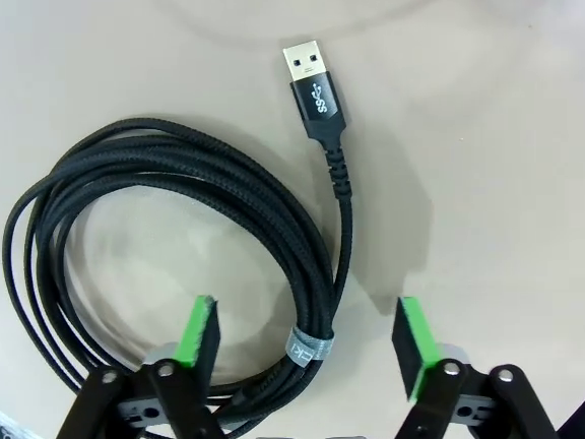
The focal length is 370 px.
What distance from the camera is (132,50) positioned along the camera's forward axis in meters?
0.12

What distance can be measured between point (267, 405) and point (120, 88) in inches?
5.93

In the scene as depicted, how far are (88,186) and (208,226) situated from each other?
0.05 metres

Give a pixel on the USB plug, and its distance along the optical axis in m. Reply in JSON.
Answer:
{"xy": [308, 69], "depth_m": 0.122}

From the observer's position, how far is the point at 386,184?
0.450 feet

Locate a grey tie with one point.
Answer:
[308, 349]

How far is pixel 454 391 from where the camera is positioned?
3.27 inches

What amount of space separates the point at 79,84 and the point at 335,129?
107 mm

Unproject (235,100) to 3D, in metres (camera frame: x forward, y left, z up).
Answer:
(0.129, 0.021, 0.044)

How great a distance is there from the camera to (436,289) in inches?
5.96

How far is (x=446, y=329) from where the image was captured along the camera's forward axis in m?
0.16

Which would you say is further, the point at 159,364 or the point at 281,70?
the point at 281,70

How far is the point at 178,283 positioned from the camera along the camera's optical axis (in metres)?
0.16

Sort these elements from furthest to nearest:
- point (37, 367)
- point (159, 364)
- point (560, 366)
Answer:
point (37, 367)
point (560, 366)
point (159, 364)

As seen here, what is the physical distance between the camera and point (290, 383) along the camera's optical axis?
0.15 m

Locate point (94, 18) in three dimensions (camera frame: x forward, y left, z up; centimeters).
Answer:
(11.9, 8.1, 8.2)

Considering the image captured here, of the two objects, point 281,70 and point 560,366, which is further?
point 560,366

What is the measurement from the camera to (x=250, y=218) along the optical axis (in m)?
0.13

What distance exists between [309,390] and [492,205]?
0.13 metres
